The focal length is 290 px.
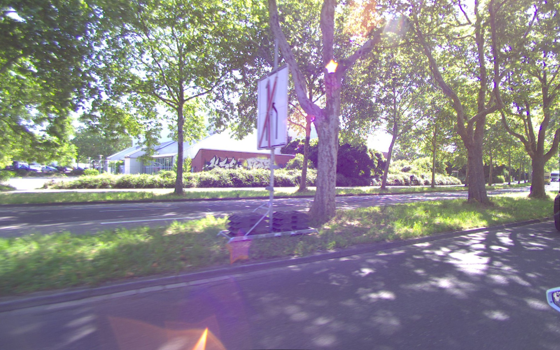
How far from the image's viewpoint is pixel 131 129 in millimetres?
22599

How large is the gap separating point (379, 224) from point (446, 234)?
1682 millimetres

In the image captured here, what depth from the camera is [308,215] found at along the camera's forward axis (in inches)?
306

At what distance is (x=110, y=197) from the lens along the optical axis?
1470cm

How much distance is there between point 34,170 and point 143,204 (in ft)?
260

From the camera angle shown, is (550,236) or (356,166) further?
(356,166)

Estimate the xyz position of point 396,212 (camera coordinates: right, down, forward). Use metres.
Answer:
(3.61, 1.09, 9.09)

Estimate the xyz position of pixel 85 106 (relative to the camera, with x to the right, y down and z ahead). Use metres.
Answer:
(-12.15, -4.23, 17.78)

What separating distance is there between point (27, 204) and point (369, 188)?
78.6ft

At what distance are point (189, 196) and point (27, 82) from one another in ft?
44.2

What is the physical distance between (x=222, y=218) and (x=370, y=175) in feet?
117

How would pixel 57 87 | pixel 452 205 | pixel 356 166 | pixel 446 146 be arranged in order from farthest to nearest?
1. pixel 446 146
2. pixel 356 166
3. pixel 57 87
4. pixel 452 205

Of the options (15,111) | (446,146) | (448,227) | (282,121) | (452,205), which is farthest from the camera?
(446,146)

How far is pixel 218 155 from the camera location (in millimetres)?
33678

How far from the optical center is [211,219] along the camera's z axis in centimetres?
663

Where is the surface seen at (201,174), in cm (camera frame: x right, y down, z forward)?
(-766, -24, 2726)

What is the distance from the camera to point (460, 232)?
23.9ft

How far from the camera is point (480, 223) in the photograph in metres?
8.61

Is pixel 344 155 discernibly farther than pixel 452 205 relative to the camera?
Yes

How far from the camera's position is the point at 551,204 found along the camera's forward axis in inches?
314

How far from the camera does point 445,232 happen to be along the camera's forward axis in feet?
23.4

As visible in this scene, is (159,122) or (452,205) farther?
(159,122)

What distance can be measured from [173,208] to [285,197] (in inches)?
317
